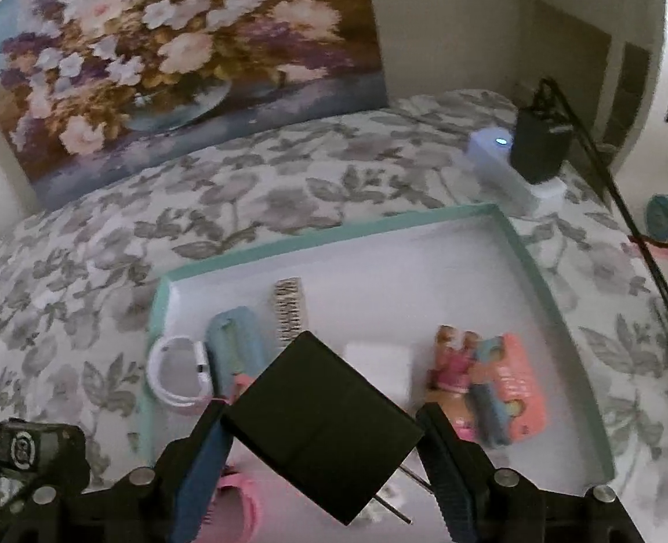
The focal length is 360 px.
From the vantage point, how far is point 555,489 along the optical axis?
0.523ft

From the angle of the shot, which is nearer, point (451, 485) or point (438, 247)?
point (451, 485)

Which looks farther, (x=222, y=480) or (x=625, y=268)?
(x=625, y=268)

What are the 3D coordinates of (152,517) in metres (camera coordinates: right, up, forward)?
(-0.039, -0.052, 0.056)

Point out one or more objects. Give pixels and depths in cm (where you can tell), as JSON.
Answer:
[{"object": "black adapter", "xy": [540, 147], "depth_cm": 25.4}, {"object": "flat black box", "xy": [325, 425], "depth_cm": 9.5}, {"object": "blue case", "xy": [235, 344], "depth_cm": 24.0}, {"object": "flower painting", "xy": [174, 48], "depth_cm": 35.9}, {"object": "patterned strip", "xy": [289, 306], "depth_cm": 25.4}, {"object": "coiled white cable", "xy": [180, 373]}]

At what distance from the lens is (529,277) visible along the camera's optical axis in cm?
24.0

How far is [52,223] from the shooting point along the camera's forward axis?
0.45 metres

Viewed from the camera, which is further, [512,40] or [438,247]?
[512,40]

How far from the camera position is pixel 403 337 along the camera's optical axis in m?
0.24

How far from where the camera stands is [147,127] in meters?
0.42

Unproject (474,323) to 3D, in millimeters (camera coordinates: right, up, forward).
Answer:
(101, -35, 240)

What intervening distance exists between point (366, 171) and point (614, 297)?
271mm

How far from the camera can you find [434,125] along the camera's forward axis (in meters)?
0.41

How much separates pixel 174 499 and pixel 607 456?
0.23 meters

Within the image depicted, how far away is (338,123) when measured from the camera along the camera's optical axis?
1.441 ft

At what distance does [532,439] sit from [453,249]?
16.0 centimetres

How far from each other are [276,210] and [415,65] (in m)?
0.34

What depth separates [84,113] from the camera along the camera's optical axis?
38.6 cm
